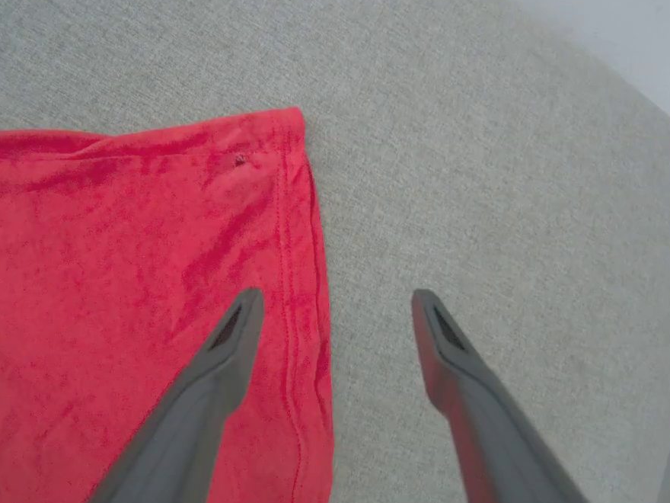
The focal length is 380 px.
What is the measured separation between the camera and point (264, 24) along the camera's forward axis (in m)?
0.235

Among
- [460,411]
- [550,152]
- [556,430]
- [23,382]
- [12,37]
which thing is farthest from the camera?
[550,152]

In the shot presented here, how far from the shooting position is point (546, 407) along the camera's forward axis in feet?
0.786

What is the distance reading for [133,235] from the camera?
189 mm

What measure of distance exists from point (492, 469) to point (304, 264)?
15.6 cm

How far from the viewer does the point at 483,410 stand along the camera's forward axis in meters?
0.070

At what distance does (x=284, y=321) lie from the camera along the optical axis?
0.199 metres

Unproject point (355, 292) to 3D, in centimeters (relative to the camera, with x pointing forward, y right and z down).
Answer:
(21.4, 1.2, 2.3)

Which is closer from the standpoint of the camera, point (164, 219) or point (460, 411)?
point (460, 411)

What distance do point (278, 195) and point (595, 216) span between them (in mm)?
236

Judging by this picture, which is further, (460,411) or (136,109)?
(136,109)

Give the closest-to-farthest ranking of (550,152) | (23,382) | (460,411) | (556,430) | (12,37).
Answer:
(460,411) < (23,382) < (12,37) < (556,430) < (550,152)

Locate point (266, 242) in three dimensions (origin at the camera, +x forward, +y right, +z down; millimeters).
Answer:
(203, -37, -5)

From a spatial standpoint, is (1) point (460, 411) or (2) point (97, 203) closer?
(1) point (460, 411)

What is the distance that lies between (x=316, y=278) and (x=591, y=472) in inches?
9.28

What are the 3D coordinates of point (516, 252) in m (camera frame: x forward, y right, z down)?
(0.250, 0.121, 0.001)

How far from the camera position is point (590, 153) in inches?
11.37

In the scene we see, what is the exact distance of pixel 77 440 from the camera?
167 millimetres

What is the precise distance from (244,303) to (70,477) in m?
0.147

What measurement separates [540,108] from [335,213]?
18.5 centimetres

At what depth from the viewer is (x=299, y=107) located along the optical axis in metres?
0.228

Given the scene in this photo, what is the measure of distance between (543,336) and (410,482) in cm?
13.0

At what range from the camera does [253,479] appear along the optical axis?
183 mm
